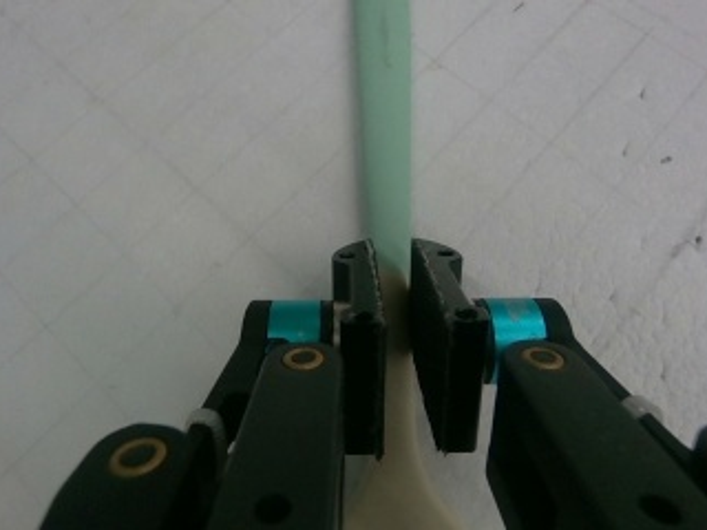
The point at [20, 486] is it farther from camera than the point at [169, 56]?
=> No.
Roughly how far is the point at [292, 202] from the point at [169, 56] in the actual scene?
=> Approximately 6cm.
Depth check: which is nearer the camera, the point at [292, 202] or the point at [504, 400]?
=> The point at [504, 400].
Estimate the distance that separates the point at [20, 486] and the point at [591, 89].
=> Approximately 17cm.
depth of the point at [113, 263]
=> Approximately 11cm.
